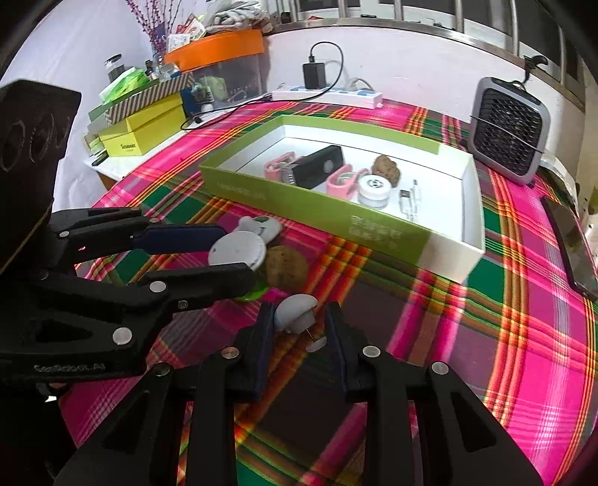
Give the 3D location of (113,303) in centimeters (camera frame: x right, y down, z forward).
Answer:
(-6.7, 1.9, 6.2)

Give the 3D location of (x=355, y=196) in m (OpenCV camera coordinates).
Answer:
(0.051, -0.048, 0.194)

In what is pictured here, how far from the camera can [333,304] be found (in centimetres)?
11.2

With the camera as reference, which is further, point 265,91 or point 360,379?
point 265,91

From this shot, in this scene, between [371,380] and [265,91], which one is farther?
[265,91]

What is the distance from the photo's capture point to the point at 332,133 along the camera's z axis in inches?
10.04

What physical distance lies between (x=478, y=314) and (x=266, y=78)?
2.470 ft

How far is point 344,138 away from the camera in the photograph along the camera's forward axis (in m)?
0.251

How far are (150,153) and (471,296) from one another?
1.807 feet

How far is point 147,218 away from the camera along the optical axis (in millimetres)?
121

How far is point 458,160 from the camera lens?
190 mm

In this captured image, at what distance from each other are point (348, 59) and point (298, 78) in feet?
0.535

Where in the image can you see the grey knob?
(293, 314)

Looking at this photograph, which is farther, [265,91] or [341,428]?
[265,91]

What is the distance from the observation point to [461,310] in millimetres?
119

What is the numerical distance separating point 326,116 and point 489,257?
1.115 ft

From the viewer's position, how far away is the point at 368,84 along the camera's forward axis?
1.403 ft

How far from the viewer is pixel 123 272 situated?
17.1 centimetres
